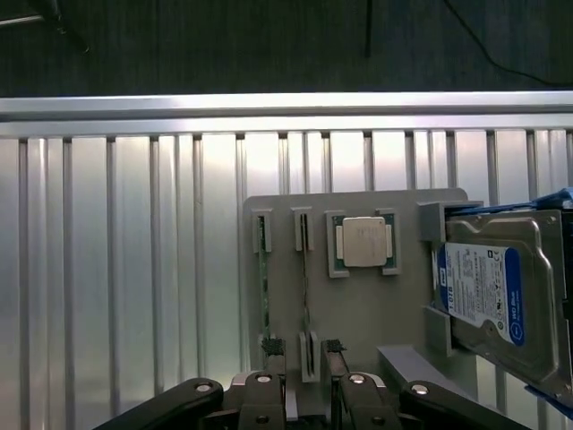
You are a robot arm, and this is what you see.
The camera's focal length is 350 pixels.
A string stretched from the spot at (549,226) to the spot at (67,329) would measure 376 millimeters.
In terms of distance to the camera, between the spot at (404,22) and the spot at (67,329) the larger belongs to the spot at (404,22).
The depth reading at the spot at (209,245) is 326 millimeters.
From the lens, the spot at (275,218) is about 319 millimeters away.
